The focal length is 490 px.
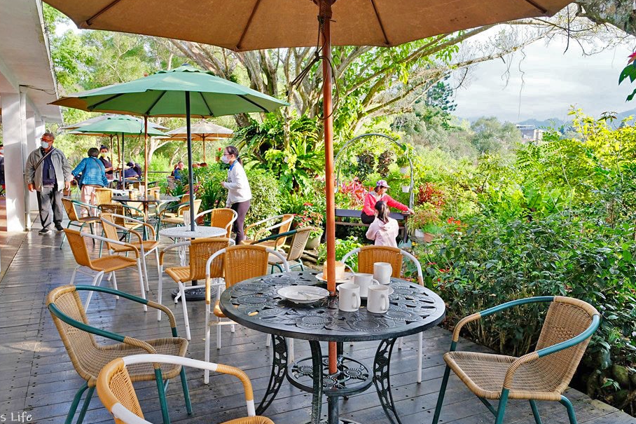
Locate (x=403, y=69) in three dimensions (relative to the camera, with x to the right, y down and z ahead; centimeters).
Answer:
(177, -296, 1008)

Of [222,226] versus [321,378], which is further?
[222,226]

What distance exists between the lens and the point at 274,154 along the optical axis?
973 centimetres

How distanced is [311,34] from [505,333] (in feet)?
8.79

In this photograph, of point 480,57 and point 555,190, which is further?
point 480,57

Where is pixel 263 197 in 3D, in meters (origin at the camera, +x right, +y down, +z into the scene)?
(-0.96, -0.24, 8.44)

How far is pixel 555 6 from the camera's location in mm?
2515

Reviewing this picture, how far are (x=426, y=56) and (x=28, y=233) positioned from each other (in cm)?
853

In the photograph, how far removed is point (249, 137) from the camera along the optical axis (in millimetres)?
10643

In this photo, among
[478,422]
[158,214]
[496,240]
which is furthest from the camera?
[158,214]

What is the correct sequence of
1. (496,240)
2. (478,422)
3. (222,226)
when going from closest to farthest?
(478,422) < (496,240) < (222,226)

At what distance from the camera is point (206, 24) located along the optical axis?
300cm

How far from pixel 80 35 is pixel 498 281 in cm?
2805

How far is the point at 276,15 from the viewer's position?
3.18 meters

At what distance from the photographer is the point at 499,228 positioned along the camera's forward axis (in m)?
4.08

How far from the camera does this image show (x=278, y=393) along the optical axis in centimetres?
312

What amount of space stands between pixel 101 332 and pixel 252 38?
2089 mm

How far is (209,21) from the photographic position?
2.99m

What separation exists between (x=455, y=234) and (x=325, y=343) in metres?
1.55

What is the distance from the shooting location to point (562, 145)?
17.8ft

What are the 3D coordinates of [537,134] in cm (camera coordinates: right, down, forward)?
(347, -122, 767)

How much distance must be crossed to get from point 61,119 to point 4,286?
50.5 ft

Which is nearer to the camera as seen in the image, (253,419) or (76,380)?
(253,419)
